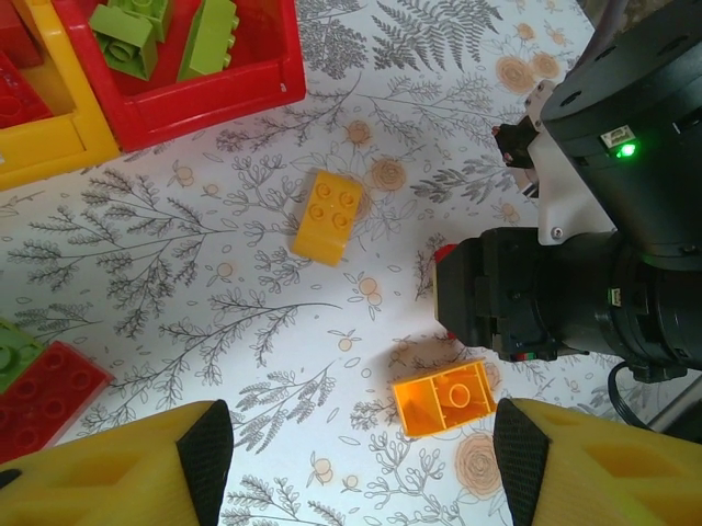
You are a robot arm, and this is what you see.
Question: The red lego near <45, 400> lands on which side, left or right, if the image is flipped side-to-side?
Answer: right

Question: If the robot was trying to centre the yellow bin near <69, 141>, did its aim overshoot to the left?
Answer: no

Question: If the red lego near <45, 400> is the target, which direction of camera turn would worsen the aim, left or right?
Answer: right

